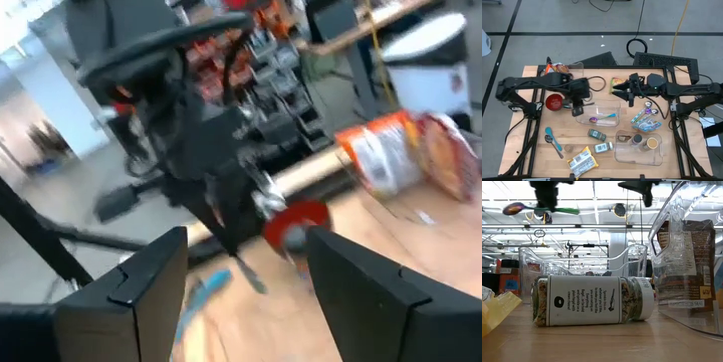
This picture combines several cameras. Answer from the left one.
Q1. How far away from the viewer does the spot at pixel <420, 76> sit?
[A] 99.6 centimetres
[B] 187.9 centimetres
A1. B

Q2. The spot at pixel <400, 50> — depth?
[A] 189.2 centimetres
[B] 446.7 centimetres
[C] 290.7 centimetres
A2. A

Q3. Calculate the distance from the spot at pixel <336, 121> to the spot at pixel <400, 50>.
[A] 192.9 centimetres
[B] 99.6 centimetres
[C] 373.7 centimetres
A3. B

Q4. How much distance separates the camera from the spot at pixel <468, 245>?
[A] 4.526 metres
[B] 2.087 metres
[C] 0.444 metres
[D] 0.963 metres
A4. C

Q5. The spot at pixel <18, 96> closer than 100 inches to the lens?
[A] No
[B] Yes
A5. A

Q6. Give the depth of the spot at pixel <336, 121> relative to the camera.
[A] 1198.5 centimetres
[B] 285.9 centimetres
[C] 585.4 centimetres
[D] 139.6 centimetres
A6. B

